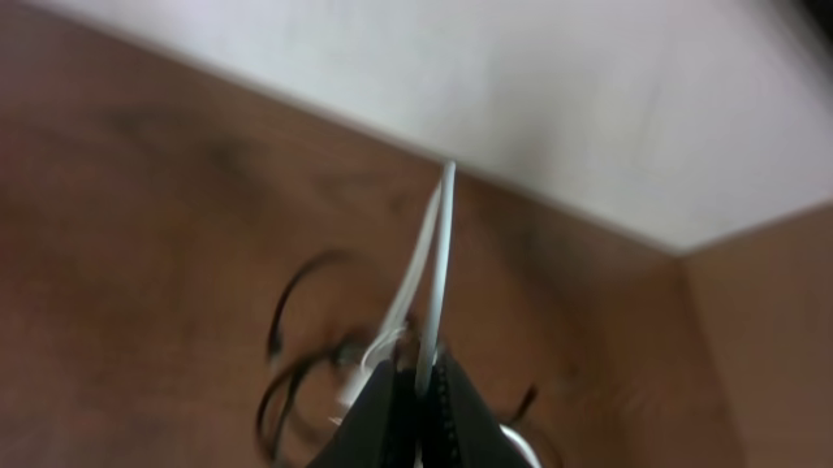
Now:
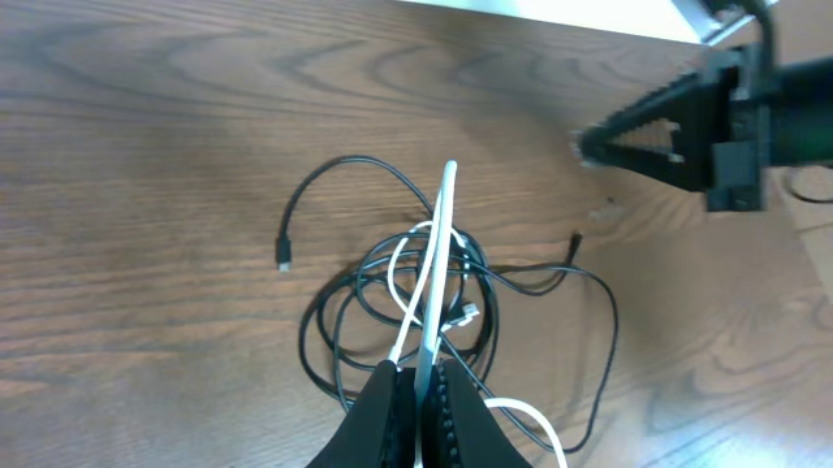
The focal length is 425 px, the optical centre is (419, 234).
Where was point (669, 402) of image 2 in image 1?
out of view
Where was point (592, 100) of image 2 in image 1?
[573, 275]
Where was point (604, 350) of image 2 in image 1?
out of view
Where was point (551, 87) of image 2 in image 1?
[540, 255]
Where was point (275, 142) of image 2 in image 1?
[295, 246]
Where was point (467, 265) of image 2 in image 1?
hidden
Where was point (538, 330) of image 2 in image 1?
out of view
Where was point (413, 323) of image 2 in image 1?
hidden
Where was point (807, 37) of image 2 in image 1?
[757, 269]
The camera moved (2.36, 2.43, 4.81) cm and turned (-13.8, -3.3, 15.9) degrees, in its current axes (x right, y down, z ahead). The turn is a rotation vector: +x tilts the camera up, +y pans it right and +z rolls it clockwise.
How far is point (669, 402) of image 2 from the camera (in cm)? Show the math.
In image 1: out of view, so can't triangulate
Estimated depth ≈ 51.2 cm
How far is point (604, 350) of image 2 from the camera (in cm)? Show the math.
In image 1: out of view, so can't triangulate
Estimated depth ≈ 49.0 cm
